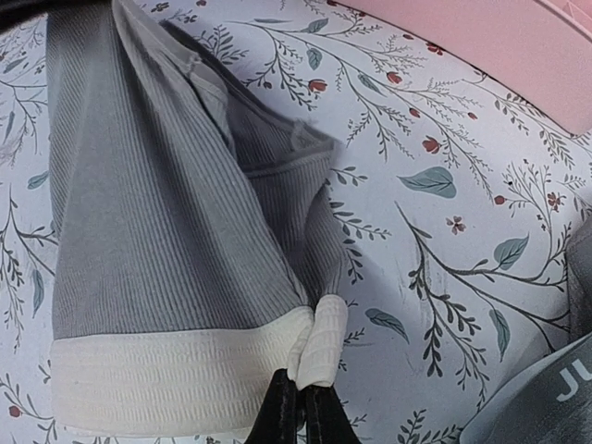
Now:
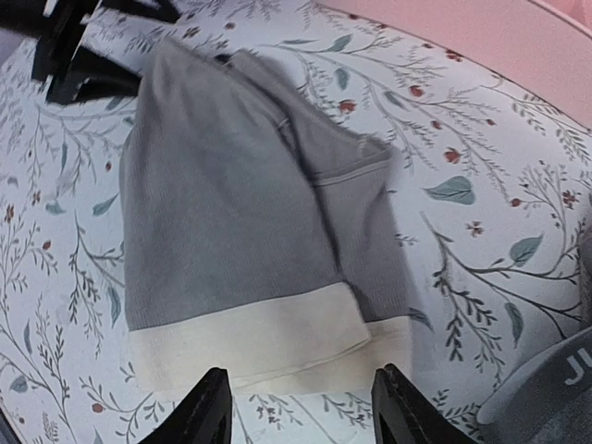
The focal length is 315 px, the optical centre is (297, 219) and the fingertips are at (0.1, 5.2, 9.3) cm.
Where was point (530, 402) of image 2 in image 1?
[518, 422]
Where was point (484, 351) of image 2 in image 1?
[466, 365]
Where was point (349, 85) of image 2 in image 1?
[320, 65]
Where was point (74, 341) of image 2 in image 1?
out of view
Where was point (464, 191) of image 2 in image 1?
[444, 184]
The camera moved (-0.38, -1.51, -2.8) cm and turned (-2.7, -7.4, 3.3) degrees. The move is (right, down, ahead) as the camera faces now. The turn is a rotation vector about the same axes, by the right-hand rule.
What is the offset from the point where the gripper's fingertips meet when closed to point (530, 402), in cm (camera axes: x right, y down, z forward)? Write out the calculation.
Match in image 1: (518, 422)
Lens distortion: significant, but it mostly cancels in the depth
With the camera's turn undone = (518, 422) rotated by (2.7, 7.4, -3.3) degrees = (589, 407)
Parallax in x = 589 - 530 = 59 px
Pixels from centre = 589 - 297 = 292 px
Depth = (focal length * move right - pixels from centre * move ahead) / parallax = (315 * (-0.38) - 292 * (-2.8)) / 59 = (-119.7 - (-817.6)) / 59 = 697.9 / 59 = 11.8 cm
Right of the camera: about 12.6 cm
Down from the camera: about 9.9 cm
Offset = (right, down, depth) - fingertips = (12.6, 9.9, 11.8) - (0.1, 5.2, 9.3) = (12.5, 4.7, 2.5) cm
Between the fingers? no
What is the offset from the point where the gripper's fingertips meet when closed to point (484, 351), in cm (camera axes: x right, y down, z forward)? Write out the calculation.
Match in image 1: (466, 365)
Lens distortion: too large to triangulate
Estimated depth: about 14.6 cm
Right of the camera: about 10.6 cm
Down from the camera: about 7.5 cm
Offset = (right, down, depth) - fingertips = (10.6, 7.5, 14.6) - (0.1, 5.2, 9.3) = (10.5, 2.3, 5.3) cm
Between the fingers? no
